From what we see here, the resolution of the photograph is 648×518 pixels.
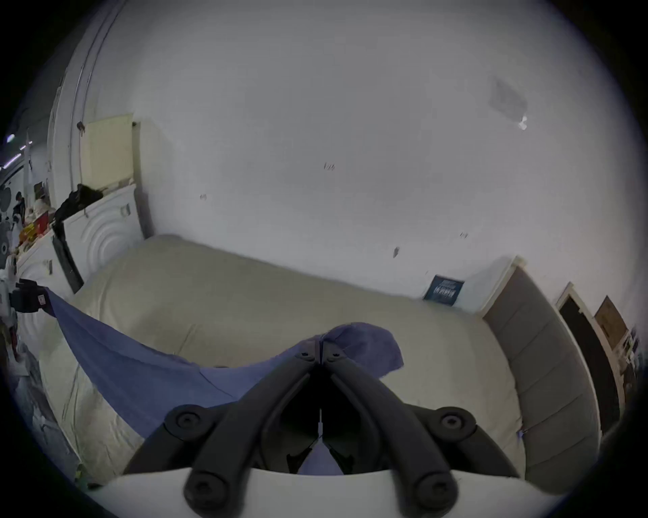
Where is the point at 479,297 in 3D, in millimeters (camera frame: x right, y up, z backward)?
(810, -199, -773)

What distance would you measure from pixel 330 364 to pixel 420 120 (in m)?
0.762

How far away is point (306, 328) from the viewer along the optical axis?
60.0 centimetres

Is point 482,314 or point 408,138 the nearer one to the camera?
point 408,138

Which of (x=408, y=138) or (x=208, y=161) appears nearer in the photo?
(x=408, y=138)

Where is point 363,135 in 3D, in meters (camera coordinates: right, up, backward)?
(0.139, 0.440, -0.582)

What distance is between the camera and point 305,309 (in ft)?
2.211

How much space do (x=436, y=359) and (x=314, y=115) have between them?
96.4 centimetres

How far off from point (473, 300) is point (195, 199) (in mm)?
1568

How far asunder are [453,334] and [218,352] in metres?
0.847

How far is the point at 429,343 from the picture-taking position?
586mm

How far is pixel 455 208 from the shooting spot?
62.7 centimetres

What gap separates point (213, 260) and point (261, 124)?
0.657 metres

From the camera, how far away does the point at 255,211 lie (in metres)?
0.815

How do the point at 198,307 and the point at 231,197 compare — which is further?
the point at 231,197

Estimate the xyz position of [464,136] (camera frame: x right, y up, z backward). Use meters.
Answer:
(0.514, 0.451, -0.483)

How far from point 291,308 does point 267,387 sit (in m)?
0.626

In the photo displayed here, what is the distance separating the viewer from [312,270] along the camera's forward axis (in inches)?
35.22

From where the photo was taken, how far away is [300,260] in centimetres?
88.2

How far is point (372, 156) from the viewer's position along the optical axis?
2.012 feet

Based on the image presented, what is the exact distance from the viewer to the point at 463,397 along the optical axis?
387 mm
